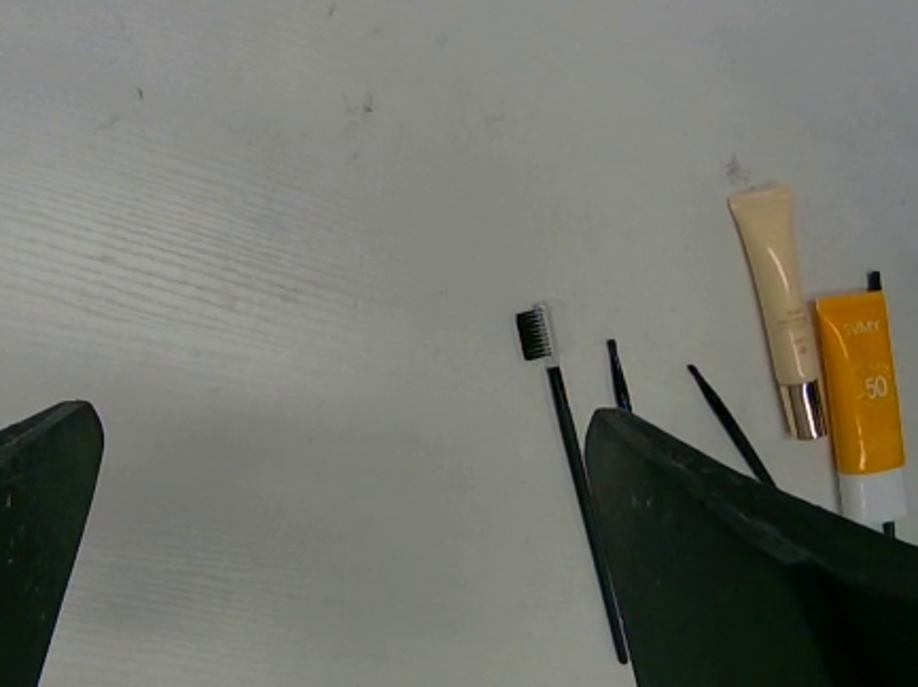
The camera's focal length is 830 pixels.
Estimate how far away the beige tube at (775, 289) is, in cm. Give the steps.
Real span: about 12.5 cm
Edge pixels: (759, 189), (800, 438)
Apparent span = sqrt((800 - 759)^2 + (438 - 189)^2) = 252 px
Depth = focal length * real span / apparent span = 830 * 12.5 / 252 = 41.2 cm
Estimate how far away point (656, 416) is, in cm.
39.4
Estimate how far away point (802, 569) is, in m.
0.076
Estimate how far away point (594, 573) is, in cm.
38.4
